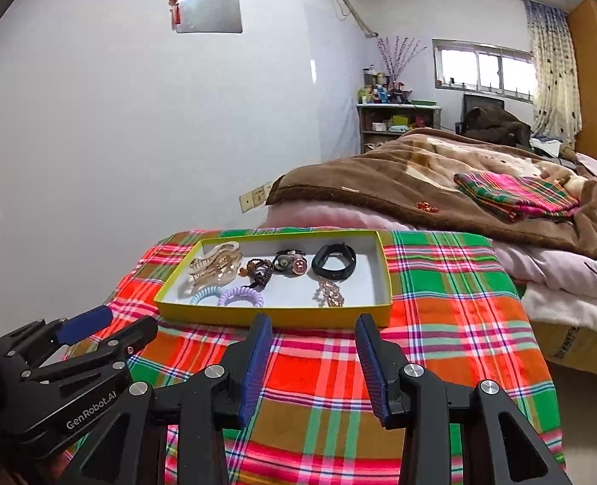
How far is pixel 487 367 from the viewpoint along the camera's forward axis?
0.576 ft

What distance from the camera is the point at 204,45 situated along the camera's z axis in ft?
2.905

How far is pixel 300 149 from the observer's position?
1.630 m

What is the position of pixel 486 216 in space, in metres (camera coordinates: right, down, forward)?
(0.424, -0.064, 0.482)

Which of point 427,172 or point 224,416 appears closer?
point 224,416

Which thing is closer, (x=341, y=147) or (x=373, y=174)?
(x=373, y=174)

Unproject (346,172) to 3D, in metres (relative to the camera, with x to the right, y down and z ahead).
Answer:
(0.120, -0.178, 0.636)

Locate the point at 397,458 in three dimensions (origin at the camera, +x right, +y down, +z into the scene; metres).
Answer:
(0.071, 0.158, 0.133)

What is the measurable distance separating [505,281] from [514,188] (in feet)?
1.878

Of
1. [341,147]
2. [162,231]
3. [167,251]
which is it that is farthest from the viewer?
[341,147]

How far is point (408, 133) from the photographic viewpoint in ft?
5.003

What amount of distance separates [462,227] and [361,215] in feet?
0.703

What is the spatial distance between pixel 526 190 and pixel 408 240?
0.613m

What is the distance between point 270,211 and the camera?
2.173ft

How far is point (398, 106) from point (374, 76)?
545 mm

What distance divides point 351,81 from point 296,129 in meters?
0.971

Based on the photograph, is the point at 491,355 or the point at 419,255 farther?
the point at 419,255

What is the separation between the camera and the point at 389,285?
10.15 inches

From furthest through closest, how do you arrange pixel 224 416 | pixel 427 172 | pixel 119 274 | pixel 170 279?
1. pixel 119 274
2. pixel 427 172
3. pixel 170 279
4. pixel 224 416

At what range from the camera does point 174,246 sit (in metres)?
0.468

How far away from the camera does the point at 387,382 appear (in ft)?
0.230

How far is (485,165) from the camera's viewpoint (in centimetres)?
84.6

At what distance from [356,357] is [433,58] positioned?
279.0 centimetres
